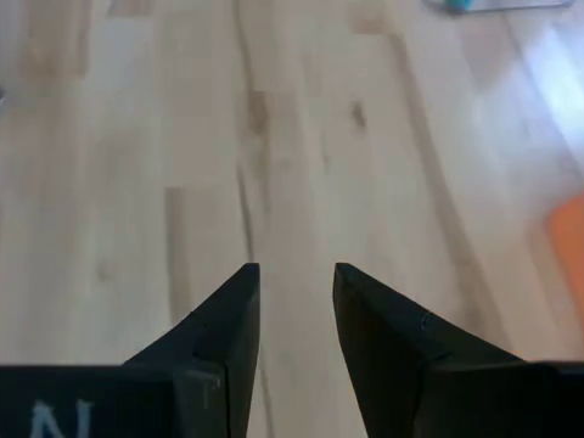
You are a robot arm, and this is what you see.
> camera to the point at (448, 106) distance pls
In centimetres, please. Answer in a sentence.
From the lens, the point at (448, 106) is about 28.0 cm away.
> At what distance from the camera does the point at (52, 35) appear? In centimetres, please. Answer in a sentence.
Along the camera's viewing axis, the point at (52, 35) is 24.5 cm out.
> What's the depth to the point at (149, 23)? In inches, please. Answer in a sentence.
In camera coordinates, the point at (149, 23) has a depth of 10.3 in.
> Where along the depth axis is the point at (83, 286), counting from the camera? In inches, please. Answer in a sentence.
The range from the camera to the point at (83, 286) is 7.9 in.
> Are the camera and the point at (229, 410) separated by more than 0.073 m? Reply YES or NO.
NO.
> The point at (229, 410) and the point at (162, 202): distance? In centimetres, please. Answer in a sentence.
Between the point at (229, 410) and the point at (162, 202), the distance is 18.3 cm.
